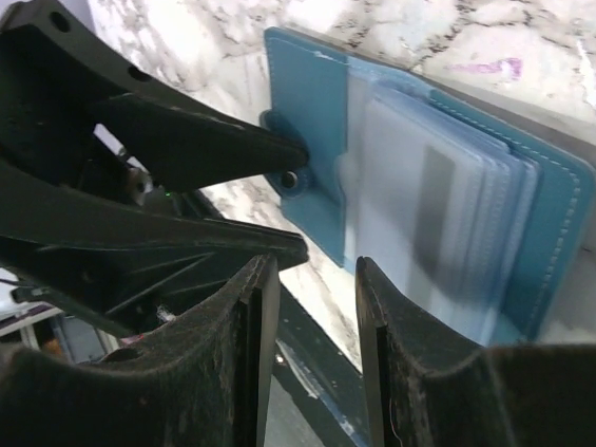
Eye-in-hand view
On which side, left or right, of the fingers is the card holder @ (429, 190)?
right
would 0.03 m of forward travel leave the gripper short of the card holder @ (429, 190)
No.
